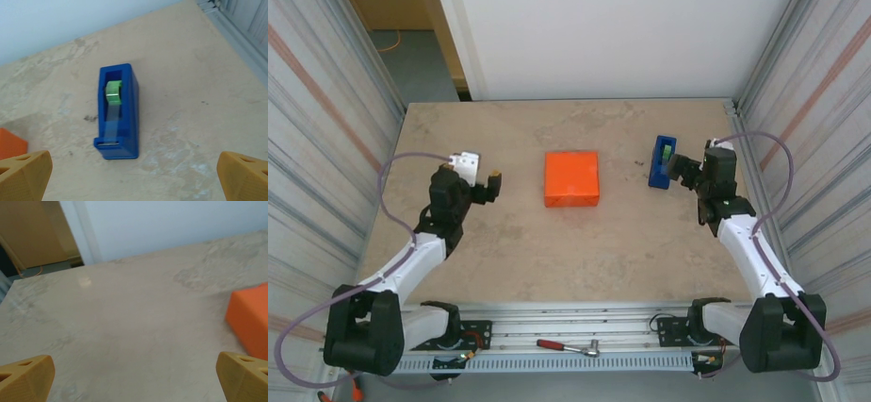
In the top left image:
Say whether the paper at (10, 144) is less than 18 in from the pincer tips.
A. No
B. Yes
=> B
